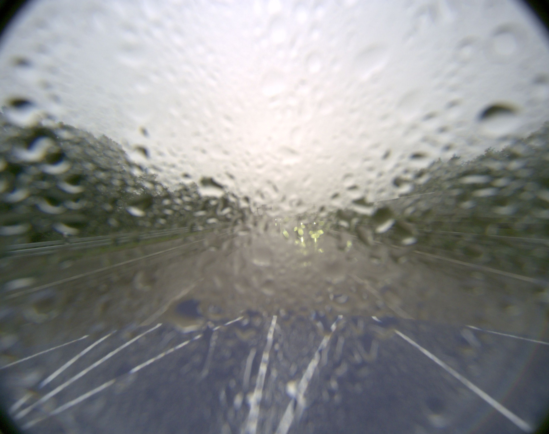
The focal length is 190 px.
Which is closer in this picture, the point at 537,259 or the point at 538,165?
the point at 537,259

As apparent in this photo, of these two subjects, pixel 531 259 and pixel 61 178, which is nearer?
pixel 531 259

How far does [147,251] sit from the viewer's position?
11038 millimetres

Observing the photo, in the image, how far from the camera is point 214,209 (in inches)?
2513

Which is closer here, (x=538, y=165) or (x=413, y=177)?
(x=538, y=165)

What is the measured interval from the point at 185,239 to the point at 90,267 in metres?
9.79

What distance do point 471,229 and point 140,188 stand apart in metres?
42.4

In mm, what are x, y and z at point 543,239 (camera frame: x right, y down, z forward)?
(7194, 545, 5174)

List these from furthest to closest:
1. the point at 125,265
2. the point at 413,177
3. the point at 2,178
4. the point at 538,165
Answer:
the point at 413,177 > the point at 538,165 > the point at 2,178 > the point at 125,265

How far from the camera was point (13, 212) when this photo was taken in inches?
724

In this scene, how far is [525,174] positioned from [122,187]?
57.3 m

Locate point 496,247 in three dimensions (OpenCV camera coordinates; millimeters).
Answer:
(6804, 872, 5947)

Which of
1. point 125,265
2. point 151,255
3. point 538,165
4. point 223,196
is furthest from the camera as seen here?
point 223,196

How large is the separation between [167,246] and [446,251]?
15.1m

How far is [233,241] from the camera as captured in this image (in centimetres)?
1412

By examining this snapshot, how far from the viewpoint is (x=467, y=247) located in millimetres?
6867

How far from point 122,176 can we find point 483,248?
35168 mm

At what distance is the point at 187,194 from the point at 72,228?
25258 millimetres

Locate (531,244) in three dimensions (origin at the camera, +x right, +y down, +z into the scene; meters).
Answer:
(7.19, 0.72, 5.41)

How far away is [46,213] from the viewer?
19.1m

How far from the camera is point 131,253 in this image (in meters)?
10.3

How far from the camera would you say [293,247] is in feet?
34.1

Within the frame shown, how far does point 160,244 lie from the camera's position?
14523mm
